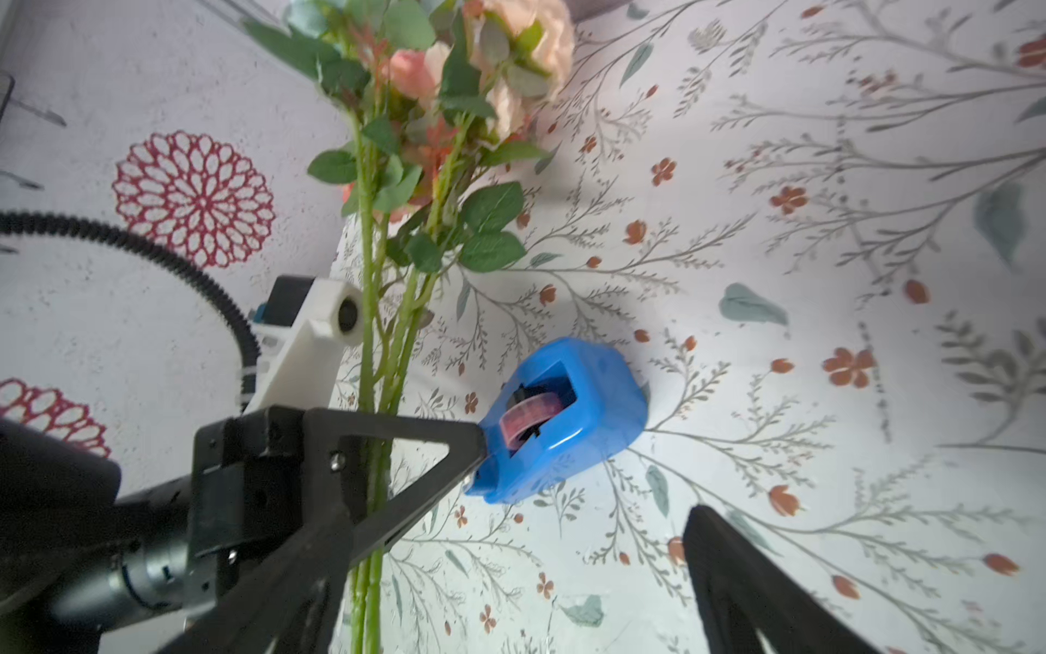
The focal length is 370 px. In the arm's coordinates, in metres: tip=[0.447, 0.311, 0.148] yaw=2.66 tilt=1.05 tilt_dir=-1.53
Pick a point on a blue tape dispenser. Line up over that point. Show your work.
Blue tape dispenser: at (568, 412)
Going straight down, the gripper lands at: (686, 506)
Offset right in the picture: about -0.035 m
Offset up in the picture: about 0.041 m
Picture right, in the arm's axes = (cos(yaw), sin(yaw)) = (cos(2.66), sin(2.66)) = (-0.886, 0.463)
Picture up, in the arm's axes = (-sin(yaw), cos(yaw)) = (-0.463, -0.886)
Move = offset right * picture right + offset up * picture up = -0.035 * (-0.886, 0.463) + 0.041 * (-0.463, -0.886) = (0.012, -0.053) m
Goal = tip + move = (0.447, 0.311) + (0.012, -0.053) = (0.459, 0.258) m
Length of the move = sqrt(0.012^2 + (-0.053)^2) = 0.054 m
Lined up to begin with (within 0.02 m)? 0.054 >= 0.02, so no
